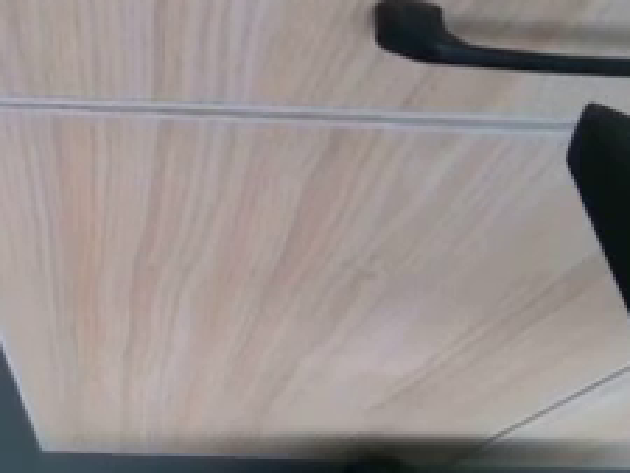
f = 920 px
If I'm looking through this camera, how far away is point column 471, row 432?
902mm
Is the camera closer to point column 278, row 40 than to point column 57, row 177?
yes
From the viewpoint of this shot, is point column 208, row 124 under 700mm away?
yes
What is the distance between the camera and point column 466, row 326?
604mm
